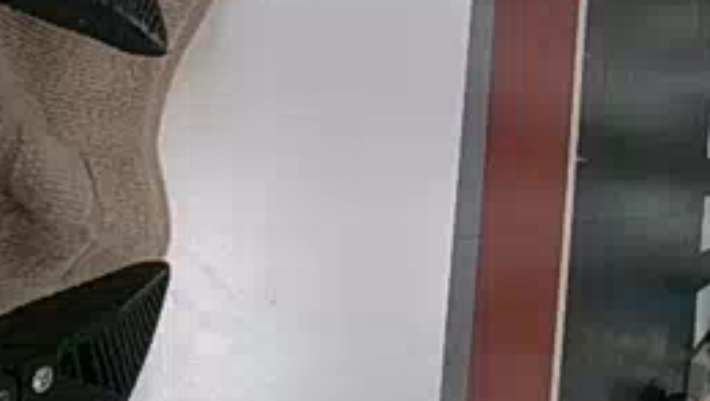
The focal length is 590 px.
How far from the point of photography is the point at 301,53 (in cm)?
29.2

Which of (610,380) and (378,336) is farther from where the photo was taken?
(610,380)

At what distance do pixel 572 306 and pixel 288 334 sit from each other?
2.951m

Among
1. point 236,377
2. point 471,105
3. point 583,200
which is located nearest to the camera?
point 236,377

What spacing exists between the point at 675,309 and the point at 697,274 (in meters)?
0.956

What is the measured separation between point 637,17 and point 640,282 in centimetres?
177.5

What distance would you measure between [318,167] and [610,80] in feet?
10.893

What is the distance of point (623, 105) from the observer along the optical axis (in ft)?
11.261

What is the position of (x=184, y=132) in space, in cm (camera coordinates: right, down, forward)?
(-7.1, -2.9, 24.8)

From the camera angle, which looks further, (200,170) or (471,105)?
(471,105)

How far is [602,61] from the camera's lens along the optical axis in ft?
10.136

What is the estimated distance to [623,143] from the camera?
3.488 m

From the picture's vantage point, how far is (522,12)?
89.53 inches

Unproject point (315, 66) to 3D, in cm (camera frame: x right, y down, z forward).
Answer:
(-2.0, -6.8, 29.9)

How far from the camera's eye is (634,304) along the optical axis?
3960mm

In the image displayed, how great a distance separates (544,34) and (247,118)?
2.440 meters

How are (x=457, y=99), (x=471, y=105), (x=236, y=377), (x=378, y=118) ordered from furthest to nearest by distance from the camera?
(x=471, y=105), (x=457, y=99), (x=378, y=118), (x=236, y=377)

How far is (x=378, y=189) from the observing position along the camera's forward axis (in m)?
0.346

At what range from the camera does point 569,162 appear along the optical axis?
2801 mm

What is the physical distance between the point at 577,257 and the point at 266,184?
298.6 cm

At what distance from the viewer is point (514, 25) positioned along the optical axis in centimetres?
222.6

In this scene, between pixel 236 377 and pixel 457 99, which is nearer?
pixel 236 377

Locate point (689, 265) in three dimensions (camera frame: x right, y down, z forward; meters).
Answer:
(3.060, 0.601, 5.314)
